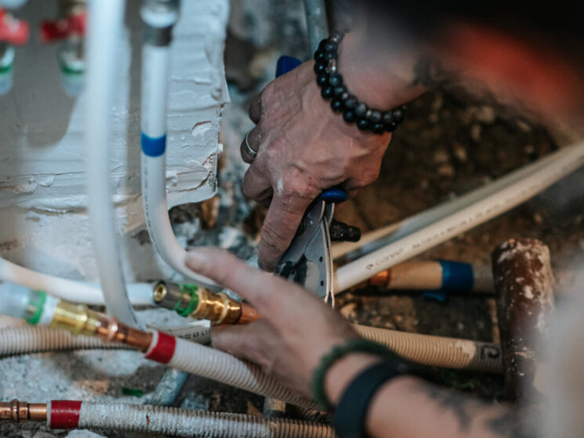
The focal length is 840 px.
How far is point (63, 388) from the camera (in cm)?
65.3
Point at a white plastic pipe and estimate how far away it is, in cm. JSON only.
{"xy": [478, 210], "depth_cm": 70.6}
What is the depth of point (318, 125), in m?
0.554
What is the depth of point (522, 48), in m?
0.444
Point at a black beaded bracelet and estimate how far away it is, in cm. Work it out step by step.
Position in the image: (345, 96)
Edge pixels: (315, 52), (384, 133)
Apparent span = sqrt((384 - 315)^2 + (133 - 52)^2) = 106 px
True span: about 6.9 cm
Depth = focal length * true span / apparent span = 840 * 6.9 / 106 = 54.7 cm
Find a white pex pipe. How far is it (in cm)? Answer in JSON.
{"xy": [467, 200], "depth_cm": 73.7}
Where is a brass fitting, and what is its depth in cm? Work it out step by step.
Position in the image: (98, 326)
Edge pixels: (55, 312), (151, 342)
Apparent span = sqrt((151 - 55)^2 + (342 - 312)^2) = 101 px
True span: about 5.9 cm
Depth = focal length * true span / apparent span = 840 * 5.9 / 101 = 49.1 cm
